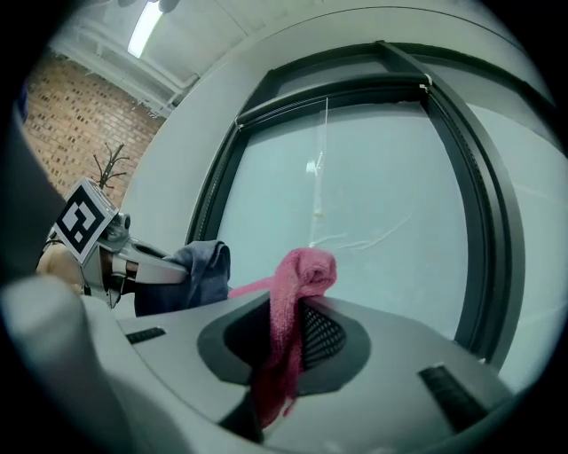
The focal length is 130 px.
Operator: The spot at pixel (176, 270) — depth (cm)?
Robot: 14.7
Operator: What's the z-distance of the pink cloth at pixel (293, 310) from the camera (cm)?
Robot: 8.8
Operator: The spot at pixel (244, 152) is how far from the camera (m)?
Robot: 0.602
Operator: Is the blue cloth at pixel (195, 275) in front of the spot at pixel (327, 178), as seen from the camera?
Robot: Yes
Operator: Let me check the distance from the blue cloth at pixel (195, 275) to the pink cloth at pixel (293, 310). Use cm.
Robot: 15.4
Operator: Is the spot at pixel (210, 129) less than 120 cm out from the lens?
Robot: Yes
